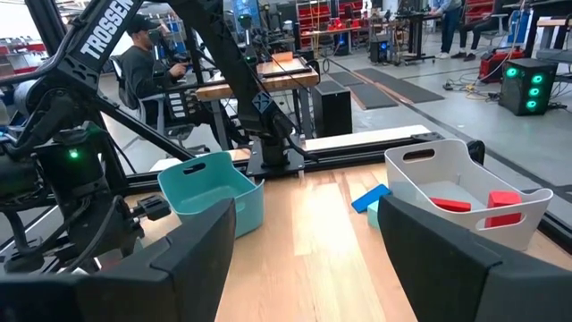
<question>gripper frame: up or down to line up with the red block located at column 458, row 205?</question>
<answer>down</answer>
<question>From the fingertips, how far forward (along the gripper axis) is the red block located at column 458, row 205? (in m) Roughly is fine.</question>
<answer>0.28 m</answer>
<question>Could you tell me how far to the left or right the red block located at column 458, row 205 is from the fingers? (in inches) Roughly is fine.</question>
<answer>right 10 in</answer>
